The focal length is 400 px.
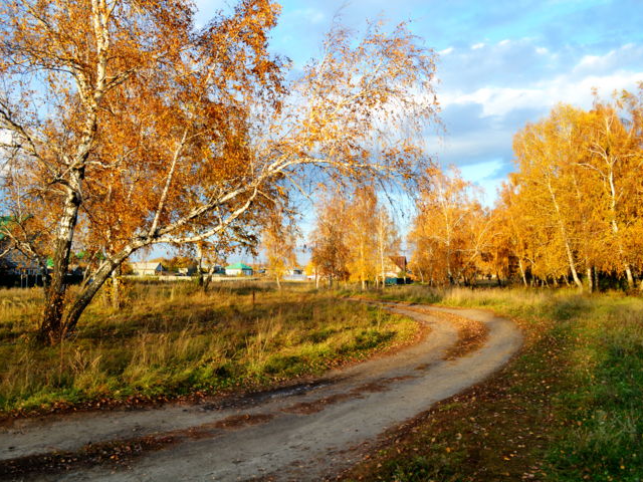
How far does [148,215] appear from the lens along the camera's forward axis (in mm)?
15357

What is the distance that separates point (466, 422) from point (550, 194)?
28.4 metres

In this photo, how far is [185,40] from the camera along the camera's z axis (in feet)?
35.0

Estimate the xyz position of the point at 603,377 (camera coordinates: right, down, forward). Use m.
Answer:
(5.81, 2.81, 8.25)

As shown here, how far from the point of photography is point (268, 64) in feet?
34.4

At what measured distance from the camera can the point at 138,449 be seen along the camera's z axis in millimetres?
5772

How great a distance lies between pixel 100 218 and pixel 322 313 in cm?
1043

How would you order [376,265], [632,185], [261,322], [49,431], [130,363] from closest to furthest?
[49,431] < [130,363] < [261,322] < [632,185] < [376,265]

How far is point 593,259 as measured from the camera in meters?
26.7

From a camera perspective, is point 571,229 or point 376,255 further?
point 376,255

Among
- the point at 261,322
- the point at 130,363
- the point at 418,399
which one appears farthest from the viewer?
the point at 261,322

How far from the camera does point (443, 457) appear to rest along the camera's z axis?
4.83 meters

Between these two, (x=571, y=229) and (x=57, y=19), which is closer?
(x=57, y=19)

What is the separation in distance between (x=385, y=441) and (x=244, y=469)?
2.06 metres

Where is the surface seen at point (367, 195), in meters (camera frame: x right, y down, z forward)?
(1.16, -1.16, 10.24)

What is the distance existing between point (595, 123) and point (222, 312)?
95.1 ft

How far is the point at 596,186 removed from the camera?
93.5 ft

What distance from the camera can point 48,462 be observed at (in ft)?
17.4

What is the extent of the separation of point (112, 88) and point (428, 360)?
1200 centimetres

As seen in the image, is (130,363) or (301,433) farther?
(130,363)

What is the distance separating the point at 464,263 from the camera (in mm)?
40418

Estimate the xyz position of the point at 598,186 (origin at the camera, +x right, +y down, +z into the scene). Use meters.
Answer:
(19.70, -3.89, 28.49)

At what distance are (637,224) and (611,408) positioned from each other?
84.0 ft
